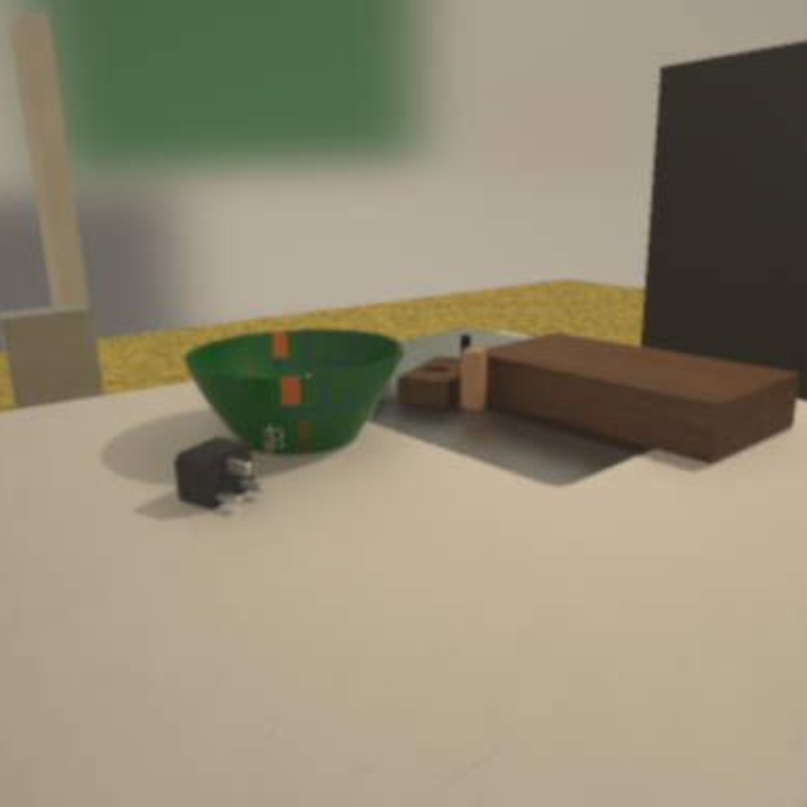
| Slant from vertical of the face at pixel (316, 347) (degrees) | 23 |
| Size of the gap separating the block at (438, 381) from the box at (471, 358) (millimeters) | 11 |
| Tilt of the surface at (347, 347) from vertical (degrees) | 23 |
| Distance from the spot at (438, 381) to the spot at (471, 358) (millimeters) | 38 |
